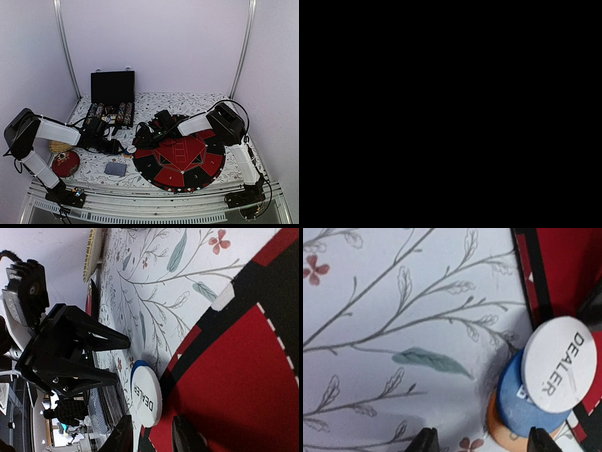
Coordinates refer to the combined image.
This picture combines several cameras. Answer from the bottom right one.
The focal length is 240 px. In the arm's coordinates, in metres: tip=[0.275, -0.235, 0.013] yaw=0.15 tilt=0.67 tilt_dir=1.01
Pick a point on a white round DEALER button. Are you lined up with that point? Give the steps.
White round DEALER button: pixel (560, 364)
Where the gripper would land, going straight down: (471, 429)
Error right in the image ≈ 0.040 m
Error up in the image ≈ 0.029 m
Image right, in the arm's axes = (cos(yaw), sin(yaw)) = (cos(0.15), sin(0.15)) = (0.989, 0.149)
Image up, in the arm's axes = (-sin(yaw), cos(yaw)) = (-0.149, 0.989)
Move = error right × image right + error up × image up = 0.040 × (0.989, 0.149) + 0.029 × (-0.149, 0.989) = (0.035, 0.035) m
Target = tip + move = (0.275, -0.235) + (0.035, 0.035) = (0.310, -0.200) m
Distance to move = √(0.035² + 0.035²) = 0.049 m
Lined up (within 0.02 m)? 0.049 ≥ 0.02, so no
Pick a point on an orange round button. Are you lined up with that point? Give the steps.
Orange round button: pixel (499, 425)
Where the gripper would land, going straight down: (471, 429)
Error right in the image ≈ 0.012 m
Error up in the image ≈ 0.001 m
Image right, in the arm's axes = (cos(yaw), sin(yaw)) = (cos(0.15), sin(0.15)) = (0.989, 0.149)
Image up, in the arm's axes = (-sin(yaw), cos(yaw)) = (-0.149, 0.989)
Move = error right × image right + error up × image up = 0.012 × (0.989, 0.149) + 0.001 × (-0.149, 0.989) = (0.012, 0.003) m
Target = tip + move = (0.275, -0.235) + (0.012, 0.003) = (0.287, -0.232) m
Distance to move = √(0.012² + 0.003²) = 0.012 m
Lined up (within 0.02 m)? 0.012 < 0.02, so yes
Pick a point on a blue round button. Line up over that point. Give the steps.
Blue round button: pixel (522, 403)
Where the gripper would land, going straight down: (471, 429)
Error right in the image ≈ 0.021 m
Error up in the image ≈ 0.012 m
Image right, in the arm's axes = (cos(yaw), sin(yaw)) = (cos(0.15), sin(0.15)) = (0.989, 0.149)
Image up, in the arm's axes = (-sin(yaw), cos(yaw)) = (-0.149, 0.989)
Move = error right × image right + error up × image up = 0.021 × (0.989, 0.149) + 0.012 × (-0.149, 0.989) = (0.019, 0.015) m
Target = tip + move = (0.275, -0.235) + (0.019, 0.015) = (0.294, -0.220) m
Distance to move = √(0.019² + 0.015²) = 0.024 m
Lined up to begin with (within 0.02 m)? 0.024 ≥ 0.02, so no
